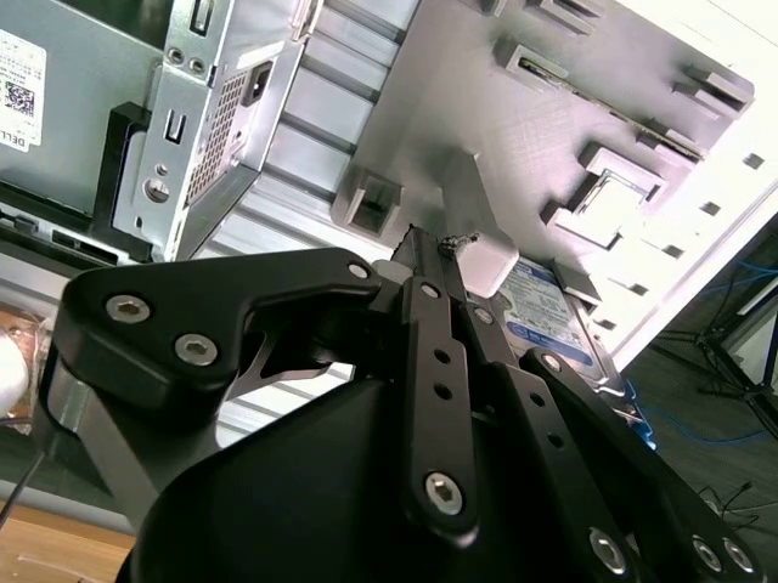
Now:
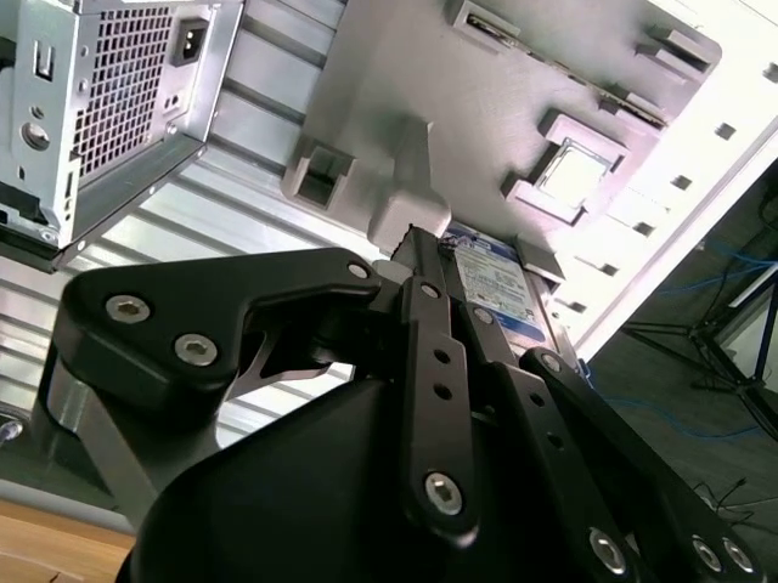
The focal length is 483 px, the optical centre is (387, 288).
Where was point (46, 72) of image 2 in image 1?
[175, 136]
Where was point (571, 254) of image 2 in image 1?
[605, 276]
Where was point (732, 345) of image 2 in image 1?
[739, 351]
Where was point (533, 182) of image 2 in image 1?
[572, 210]
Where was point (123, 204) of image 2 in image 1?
[203, 240]
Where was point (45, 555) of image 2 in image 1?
[69, 561]
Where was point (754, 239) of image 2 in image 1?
[760, 247]
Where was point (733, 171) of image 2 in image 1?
[761, 199]
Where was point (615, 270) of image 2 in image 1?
[645, 290]
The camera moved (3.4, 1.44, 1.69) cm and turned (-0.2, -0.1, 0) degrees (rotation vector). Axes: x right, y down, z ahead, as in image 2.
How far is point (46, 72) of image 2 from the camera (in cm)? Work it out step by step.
Match in image 1: (175, 136)
Lens distortion: small
Corrected for the turn = (175, 136) rotated by (0.2, 0.1, 0) degrees = (176, 134)
Shift in x = 176 − 46 = 130 px
Pixels from centre = 176 − 387 = -211 px
Depth = (focal length × move right − pixels from centre × move ahead) / shift = (483 × 3.4 − (-211) × 1.69) / 130 = (1642.2 − (-356.59)) / 130 = 1998.79 / 130 = 15.4 cm
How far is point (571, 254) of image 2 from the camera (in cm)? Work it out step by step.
Match in image 1: (605, 276)
Lens distortion: small
Corrected for the turn = (605, 276) rotated by (0.2, 0.1, 0) degrees = (606, 274)
Shift in x = 606 − 571 = 35 px
Pixels from centre = 606 − 387 = 219 px
Depth = (focal length × move right − pixels from centre × move ahead) / shift = (483 × 3.4 − 219 × 1.69) / 35 = (1642.2 − 370.11) / 35 = 1272.09 / 35 = 36.3 cm
